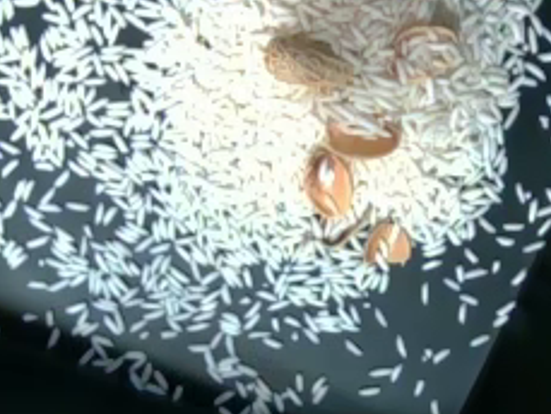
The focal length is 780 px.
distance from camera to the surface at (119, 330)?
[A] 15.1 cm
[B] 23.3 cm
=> B
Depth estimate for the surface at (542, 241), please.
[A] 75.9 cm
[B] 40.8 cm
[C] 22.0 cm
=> C
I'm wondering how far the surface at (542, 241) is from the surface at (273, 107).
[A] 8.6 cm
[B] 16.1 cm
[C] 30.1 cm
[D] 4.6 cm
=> A
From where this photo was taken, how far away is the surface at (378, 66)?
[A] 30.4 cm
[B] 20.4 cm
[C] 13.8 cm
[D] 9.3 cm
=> B
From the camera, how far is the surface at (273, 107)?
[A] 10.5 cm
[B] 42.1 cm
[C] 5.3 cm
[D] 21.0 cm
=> D
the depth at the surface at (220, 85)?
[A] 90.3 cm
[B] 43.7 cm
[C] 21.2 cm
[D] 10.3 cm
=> C
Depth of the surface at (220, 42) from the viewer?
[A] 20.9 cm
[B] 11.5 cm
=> A
